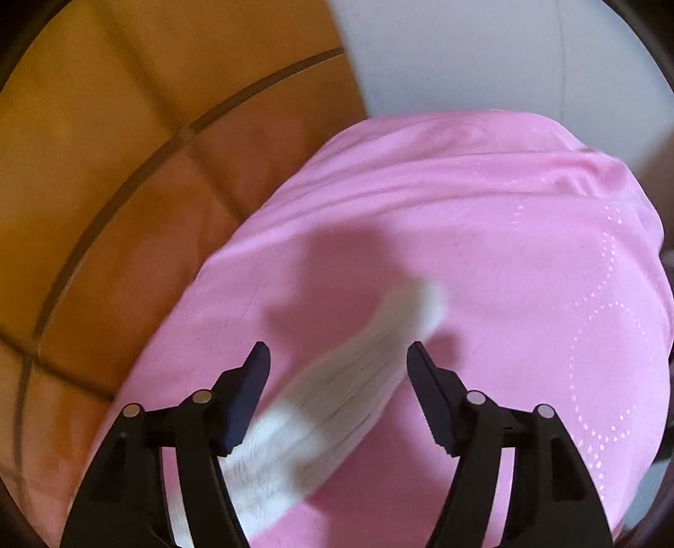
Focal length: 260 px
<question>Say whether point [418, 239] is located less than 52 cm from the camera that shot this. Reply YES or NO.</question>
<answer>YES</answer>
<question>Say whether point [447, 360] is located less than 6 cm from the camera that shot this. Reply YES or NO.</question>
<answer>NO</answer>
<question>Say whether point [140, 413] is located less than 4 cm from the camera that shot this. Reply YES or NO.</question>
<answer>NO</answer>
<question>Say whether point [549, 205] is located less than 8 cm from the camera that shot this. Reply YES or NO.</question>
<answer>NO</answer>
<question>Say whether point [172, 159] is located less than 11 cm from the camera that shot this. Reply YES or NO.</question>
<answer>NO</answer>
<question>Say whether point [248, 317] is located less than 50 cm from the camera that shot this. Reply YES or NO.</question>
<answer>YES</answer>
